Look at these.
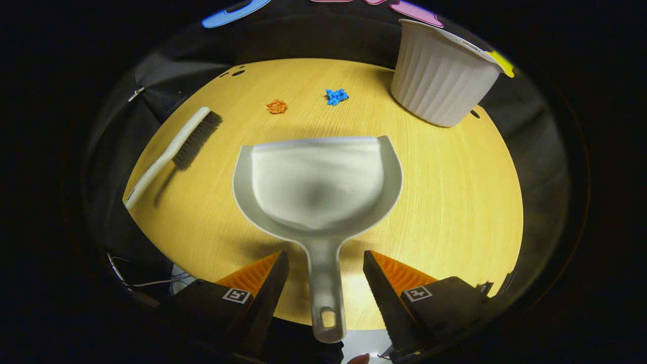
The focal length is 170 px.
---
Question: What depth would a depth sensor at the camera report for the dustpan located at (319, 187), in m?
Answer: ~0.207 meters

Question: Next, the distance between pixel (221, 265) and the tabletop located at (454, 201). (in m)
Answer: ~0.373 meters

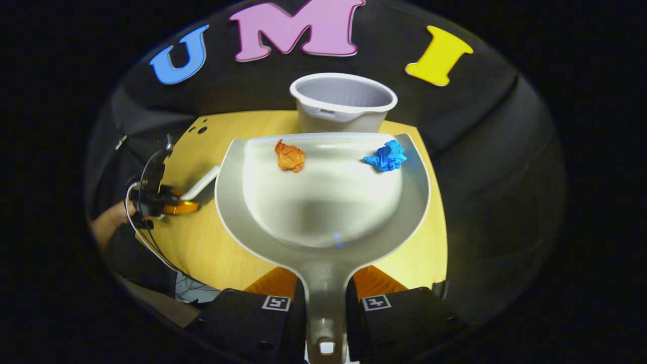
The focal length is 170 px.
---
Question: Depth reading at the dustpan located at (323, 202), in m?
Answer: ~0.168 meters

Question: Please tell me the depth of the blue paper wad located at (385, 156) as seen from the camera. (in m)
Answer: ~0.169 meters

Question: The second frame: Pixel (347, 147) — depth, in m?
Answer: ~0.182 meters

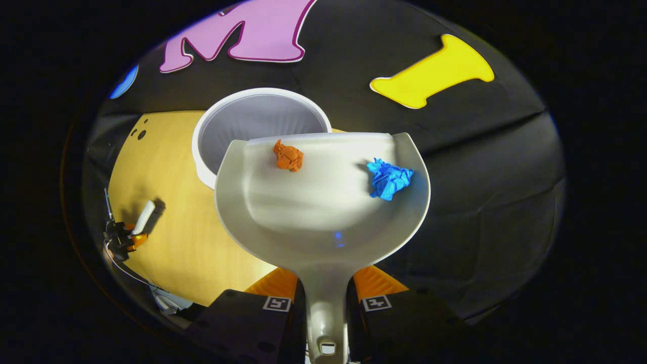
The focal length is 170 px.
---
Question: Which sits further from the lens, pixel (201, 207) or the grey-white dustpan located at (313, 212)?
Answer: pixel (201, 207)

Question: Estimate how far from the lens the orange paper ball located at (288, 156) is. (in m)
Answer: ~0.173 meters

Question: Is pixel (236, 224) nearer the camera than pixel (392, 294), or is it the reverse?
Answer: pixel (392, 294)

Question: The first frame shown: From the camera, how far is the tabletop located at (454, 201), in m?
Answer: ~0.198 meters

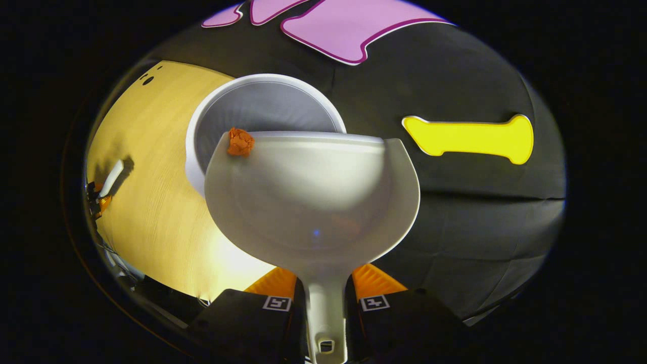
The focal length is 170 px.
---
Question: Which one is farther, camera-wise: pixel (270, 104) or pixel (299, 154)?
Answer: pixel (270, 104)

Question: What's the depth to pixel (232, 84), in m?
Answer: ~0.163 meters

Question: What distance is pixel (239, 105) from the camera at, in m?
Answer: ~0.207 meters

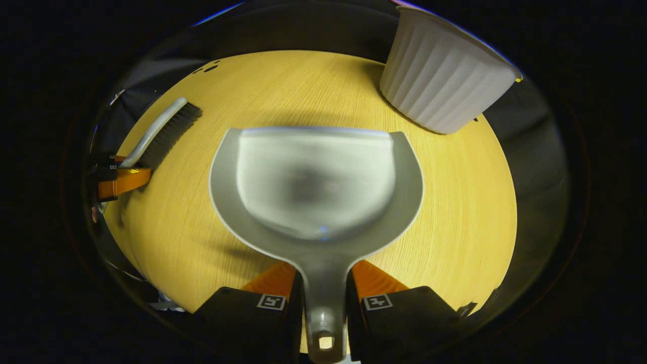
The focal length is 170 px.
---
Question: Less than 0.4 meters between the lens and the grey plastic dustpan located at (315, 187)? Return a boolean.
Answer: true

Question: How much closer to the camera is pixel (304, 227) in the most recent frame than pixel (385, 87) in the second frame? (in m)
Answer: 0.157 meters

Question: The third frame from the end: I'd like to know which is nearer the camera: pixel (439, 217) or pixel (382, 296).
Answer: pixel (382, 296)

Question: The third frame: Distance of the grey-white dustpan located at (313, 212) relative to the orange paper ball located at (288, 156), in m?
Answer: ~0.074 meters

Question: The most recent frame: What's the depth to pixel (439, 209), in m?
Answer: ~0.175 meters

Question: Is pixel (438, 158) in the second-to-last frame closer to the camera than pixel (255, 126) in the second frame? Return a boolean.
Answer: true

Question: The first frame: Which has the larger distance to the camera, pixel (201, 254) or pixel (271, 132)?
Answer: pixel (271, 132)

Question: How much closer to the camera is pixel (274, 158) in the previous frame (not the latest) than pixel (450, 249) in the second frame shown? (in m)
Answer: 0.166 meters

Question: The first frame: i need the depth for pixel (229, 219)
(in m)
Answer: ~0.200 meters

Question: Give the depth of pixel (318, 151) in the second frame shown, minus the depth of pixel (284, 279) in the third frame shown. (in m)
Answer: 0.089 meters

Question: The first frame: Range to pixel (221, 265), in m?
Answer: ~0.172 meters

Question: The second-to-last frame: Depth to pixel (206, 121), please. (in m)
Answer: ~0.168 meters

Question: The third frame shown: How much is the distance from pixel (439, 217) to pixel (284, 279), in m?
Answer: ~0.651 meters

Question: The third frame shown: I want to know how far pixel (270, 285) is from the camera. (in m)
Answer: ~0.084 meters

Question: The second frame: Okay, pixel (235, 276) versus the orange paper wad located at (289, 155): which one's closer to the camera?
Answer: the orange paper wad located at (289, 155)

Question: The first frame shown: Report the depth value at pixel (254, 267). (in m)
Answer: ~0.108 meters

